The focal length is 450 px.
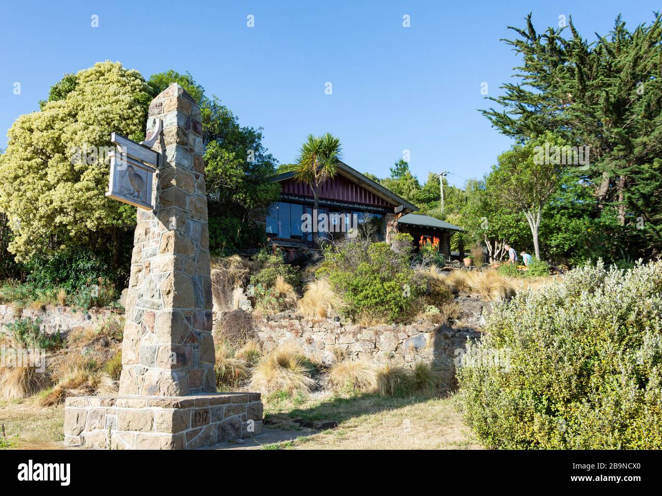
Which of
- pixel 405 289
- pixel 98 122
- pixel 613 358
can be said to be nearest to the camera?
pixel 613 358

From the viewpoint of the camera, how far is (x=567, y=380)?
16.1 feet

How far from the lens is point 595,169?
19.5 m

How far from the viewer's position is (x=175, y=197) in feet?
22.4

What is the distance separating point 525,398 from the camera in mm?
5189

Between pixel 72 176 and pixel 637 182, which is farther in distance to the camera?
pixel 637 182

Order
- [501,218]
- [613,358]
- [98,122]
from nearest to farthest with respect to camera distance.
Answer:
[613,358] → [98,122] → [501,218]

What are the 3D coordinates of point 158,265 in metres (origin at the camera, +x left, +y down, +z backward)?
(2.58, 0.27, -6.68)

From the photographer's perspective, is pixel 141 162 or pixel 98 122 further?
pixel 98 122

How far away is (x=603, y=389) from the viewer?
15.6 feet

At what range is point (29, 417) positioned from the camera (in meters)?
8.35

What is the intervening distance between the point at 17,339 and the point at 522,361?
12.0 m

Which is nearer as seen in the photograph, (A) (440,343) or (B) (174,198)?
(B) (174,198)

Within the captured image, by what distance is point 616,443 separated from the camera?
447cm

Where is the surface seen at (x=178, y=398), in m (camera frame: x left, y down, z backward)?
(1.98, 1.96, -5.83)

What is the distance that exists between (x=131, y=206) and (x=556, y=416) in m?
12.8

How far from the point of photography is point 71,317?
1317 cm

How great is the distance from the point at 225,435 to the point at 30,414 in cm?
480

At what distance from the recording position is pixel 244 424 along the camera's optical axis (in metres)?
6.89

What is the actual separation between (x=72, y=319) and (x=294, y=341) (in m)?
6.78

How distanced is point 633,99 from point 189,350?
2085 centimetres

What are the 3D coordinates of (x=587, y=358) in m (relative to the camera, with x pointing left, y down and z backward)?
(-2.84, 1.23, -4.97)

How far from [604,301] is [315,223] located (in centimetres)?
1579
